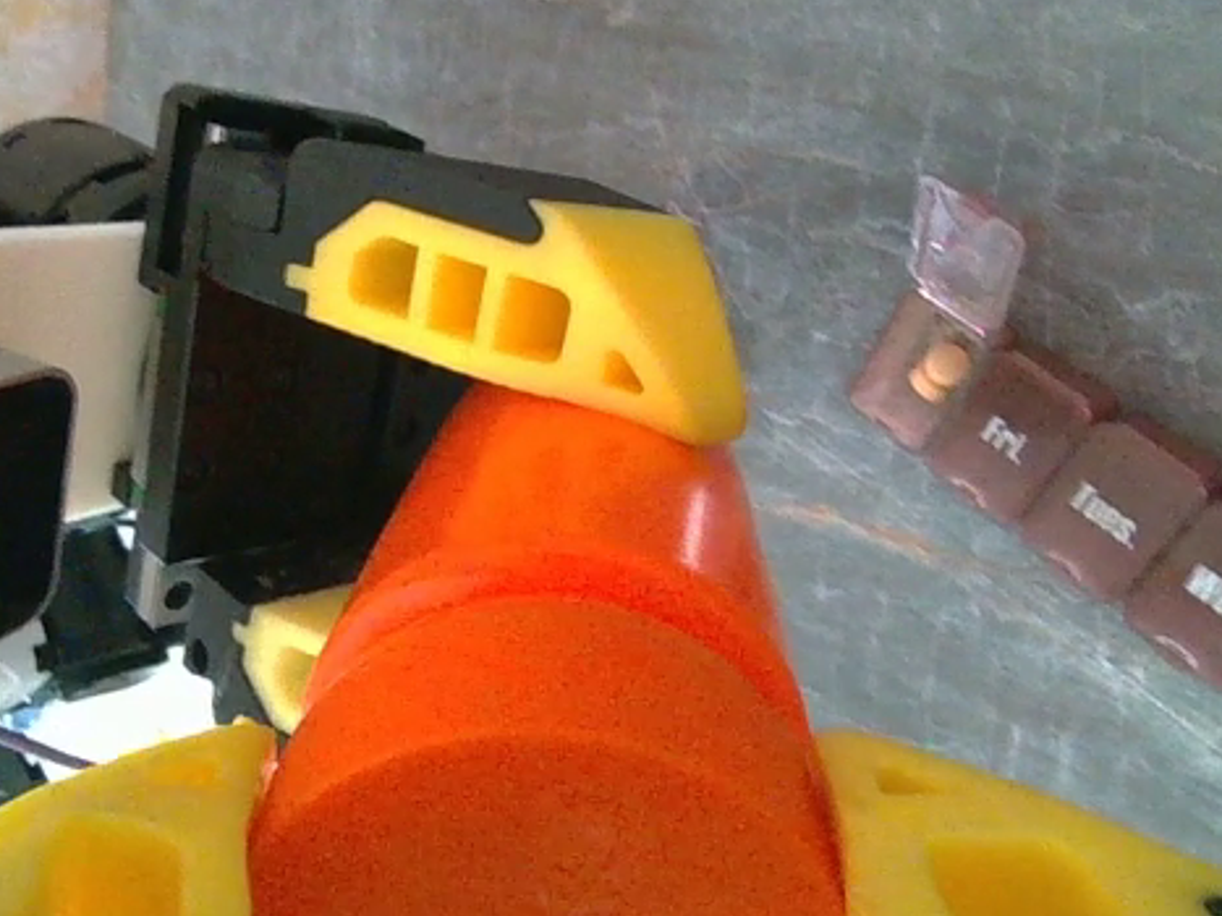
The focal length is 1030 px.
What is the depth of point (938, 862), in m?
0.068
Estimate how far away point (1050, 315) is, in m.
0.259
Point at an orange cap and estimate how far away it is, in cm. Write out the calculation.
Position in the image: (537, 820)
Edge pixels: (255, 815), (828, 815)
Size in pixels = 828 - 255 = 573 px
Actual size ≈ 4.1 cm
Depth = focal length * actual size / size in pixels = 1030 * 4.1 / 573 = 7.4 cm
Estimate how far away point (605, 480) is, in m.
0.113
